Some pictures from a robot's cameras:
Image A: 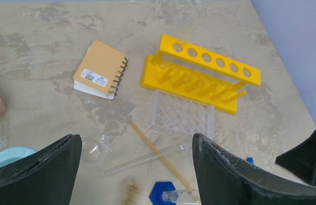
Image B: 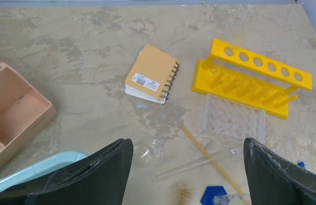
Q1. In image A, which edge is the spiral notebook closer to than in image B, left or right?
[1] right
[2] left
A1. [2] left

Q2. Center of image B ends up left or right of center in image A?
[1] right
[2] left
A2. [2] left

